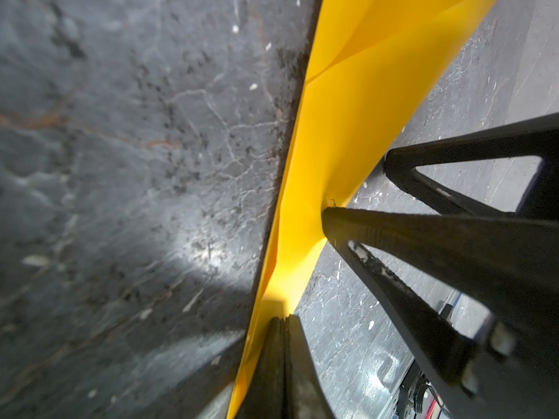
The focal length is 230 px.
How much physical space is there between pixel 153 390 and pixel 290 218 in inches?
2.45

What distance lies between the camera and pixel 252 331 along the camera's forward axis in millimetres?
90

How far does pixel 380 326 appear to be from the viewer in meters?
0.20

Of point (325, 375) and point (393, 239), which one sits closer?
point (393, 239)

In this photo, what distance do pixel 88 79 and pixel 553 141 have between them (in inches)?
5.46

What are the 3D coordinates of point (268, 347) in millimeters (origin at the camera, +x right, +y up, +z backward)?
(-3, -41, -77)

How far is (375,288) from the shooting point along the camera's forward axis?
89 mm

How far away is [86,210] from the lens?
4.8 cm

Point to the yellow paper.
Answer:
[349,109]

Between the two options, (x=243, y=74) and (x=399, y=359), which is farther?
(x=399, y=359)

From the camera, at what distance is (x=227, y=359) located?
3.38 inches

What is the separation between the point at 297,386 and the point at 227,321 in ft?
0.10

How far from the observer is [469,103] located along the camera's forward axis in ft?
0.73

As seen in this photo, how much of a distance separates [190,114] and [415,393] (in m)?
0.41

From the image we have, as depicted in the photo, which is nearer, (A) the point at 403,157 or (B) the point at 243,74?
(B) the point at 243,74

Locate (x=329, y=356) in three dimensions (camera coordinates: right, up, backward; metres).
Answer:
(0.030, -0.081, -0.142)

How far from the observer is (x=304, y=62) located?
0.07 meters

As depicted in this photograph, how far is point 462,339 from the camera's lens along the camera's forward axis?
0.255 ft
